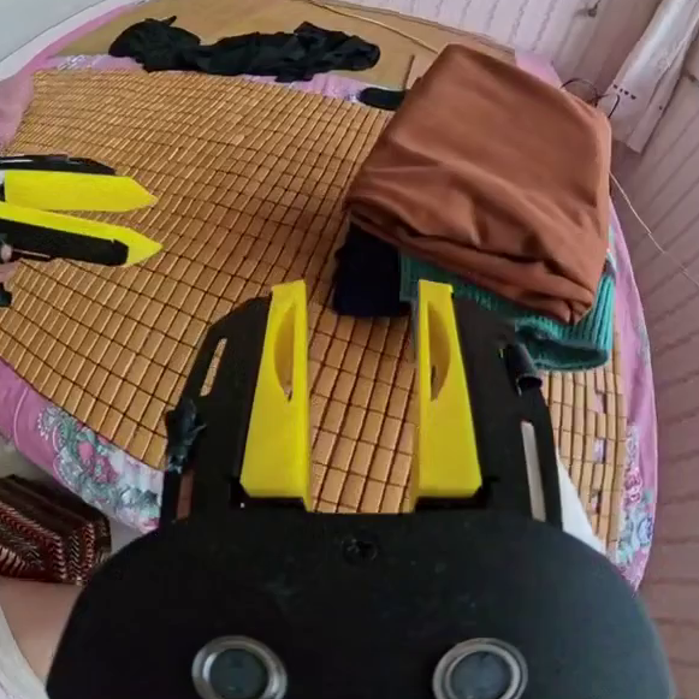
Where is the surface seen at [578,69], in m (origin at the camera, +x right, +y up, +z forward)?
(1.131, 1.305, 1.017)

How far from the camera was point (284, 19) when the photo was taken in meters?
0.884

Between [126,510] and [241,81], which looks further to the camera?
[241,81]

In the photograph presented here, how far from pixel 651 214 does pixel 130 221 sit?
1.737 m

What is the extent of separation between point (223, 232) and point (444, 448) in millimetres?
515

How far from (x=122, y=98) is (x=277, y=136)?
520 millimetres

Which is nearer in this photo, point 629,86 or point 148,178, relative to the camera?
point 148,178

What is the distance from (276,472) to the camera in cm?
6.8

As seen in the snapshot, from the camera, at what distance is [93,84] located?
0.638m

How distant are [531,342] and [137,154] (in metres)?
0.769

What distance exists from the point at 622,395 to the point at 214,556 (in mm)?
623

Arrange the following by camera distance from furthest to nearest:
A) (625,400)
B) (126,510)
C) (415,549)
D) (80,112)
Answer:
(80,112)
(625,400)
(126,510)
(415,549)

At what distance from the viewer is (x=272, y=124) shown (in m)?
0.605

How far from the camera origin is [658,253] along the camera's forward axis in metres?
0.939

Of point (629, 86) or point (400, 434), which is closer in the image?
point (400, 434)

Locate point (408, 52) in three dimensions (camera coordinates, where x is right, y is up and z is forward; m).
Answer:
(0.198, 0.997, 0.841)

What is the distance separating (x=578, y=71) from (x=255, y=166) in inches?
66.97

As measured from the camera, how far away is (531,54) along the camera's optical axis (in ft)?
3.357

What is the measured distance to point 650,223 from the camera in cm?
98.6

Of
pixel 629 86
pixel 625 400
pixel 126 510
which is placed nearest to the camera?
pixel 126 510

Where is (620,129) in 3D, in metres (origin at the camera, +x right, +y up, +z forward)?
(1.248, 0.936, 0.998)

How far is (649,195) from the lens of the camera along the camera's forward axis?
0.981 meters

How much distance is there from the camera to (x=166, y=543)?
51mm
